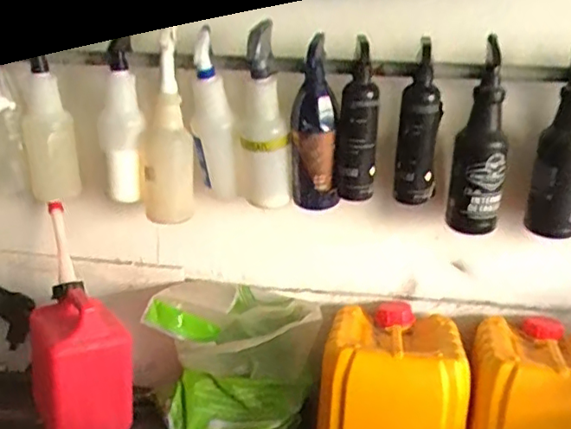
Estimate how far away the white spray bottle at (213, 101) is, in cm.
95.9
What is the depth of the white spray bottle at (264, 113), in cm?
96.9
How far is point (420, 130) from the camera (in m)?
0.893
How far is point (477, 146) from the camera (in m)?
0.899
